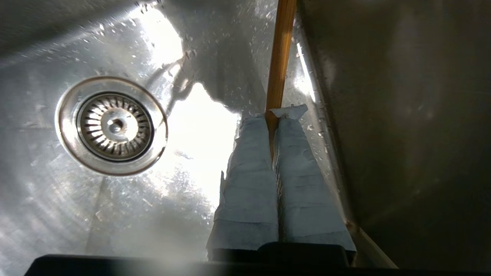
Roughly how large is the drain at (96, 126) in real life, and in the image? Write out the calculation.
Physical span: about 12.8 cm
Endpoints: (56, 126), (166, 126)
Span in pixels = 166 - 56 = 110 px
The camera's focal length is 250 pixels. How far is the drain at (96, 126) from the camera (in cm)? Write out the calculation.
Distance = focal length * physical span / span in pixels = 250 * 12.8 / 110 = 29.1 cm
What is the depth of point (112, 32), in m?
0.27
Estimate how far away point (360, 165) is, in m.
0.28
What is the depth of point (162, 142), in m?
0.30
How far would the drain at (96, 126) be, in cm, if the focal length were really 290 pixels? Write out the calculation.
Distance = focal length * physical span / span in pixels = 290 * 12.8 / 110 = 33.7 cm
